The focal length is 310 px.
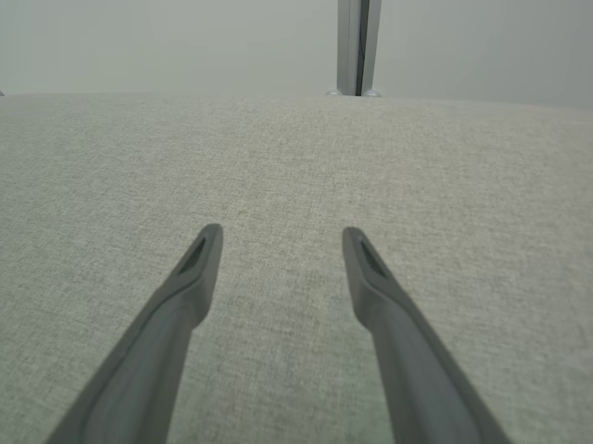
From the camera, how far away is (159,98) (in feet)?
1.040

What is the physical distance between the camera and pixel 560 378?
0.104 m

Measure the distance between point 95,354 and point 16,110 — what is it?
384 mm

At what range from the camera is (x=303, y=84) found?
0.574m

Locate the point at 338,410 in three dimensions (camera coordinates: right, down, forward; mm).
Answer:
(14, 63, 102)

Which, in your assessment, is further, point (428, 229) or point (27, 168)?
point (27, 168)

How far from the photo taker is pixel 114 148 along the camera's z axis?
0.232m

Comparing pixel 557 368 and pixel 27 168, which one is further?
pixel 27 168

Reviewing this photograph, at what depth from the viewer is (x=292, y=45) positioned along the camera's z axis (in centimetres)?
52.9

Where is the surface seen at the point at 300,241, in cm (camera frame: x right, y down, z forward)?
(0.2, 0.9, 15.0)

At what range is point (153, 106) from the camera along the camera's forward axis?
0.979 feet

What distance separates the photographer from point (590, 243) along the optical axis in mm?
142

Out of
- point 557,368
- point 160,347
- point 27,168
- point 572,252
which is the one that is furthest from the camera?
point 27,168

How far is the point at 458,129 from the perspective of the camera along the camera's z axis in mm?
224

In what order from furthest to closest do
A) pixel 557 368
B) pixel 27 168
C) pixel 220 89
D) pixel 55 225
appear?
pixel 220 89 > pixel 27 168 > pixel 55 225 > pixel 557 368

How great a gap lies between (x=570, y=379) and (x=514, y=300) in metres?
0.031

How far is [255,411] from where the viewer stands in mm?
103

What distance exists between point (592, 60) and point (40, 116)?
0.725 m

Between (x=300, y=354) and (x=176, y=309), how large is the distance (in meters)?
0.059

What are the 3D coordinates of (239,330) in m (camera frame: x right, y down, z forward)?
(-0.023, 0.043, 0.122)

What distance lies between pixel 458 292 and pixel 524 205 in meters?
0.072

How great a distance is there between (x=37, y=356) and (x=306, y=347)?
111 mm

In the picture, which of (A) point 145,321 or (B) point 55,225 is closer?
(A) point 145,321
